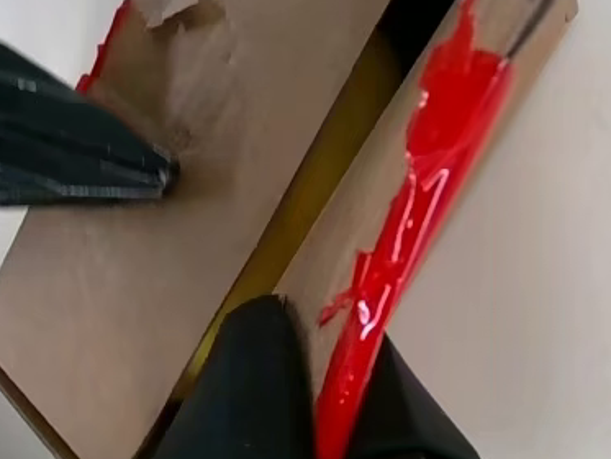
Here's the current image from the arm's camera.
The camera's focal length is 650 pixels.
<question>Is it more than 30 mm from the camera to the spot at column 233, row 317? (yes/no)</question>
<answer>yes</answer>
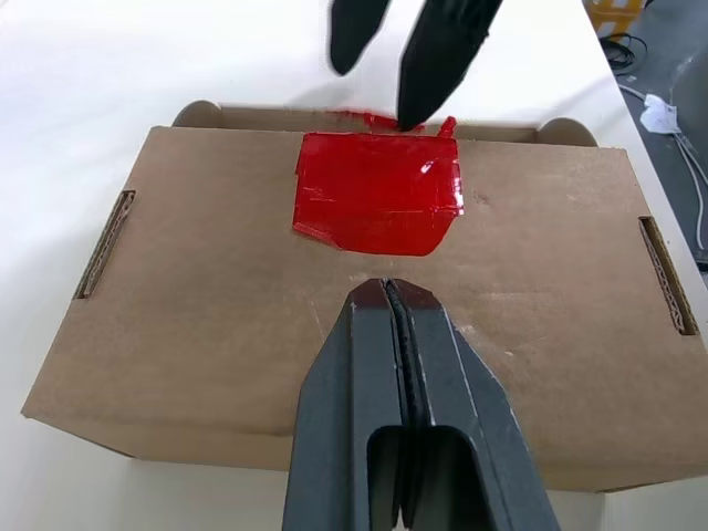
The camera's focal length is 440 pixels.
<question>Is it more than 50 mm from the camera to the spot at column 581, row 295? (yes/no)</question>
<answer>yes</answer>
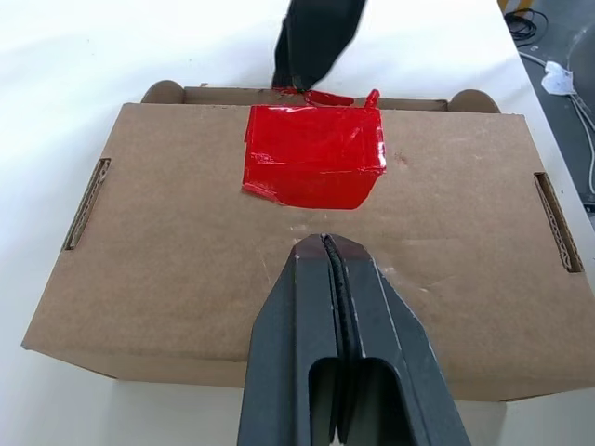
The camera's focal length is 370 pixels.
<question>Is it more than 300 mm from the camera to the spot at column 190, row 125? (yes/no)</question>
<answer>no</answer>
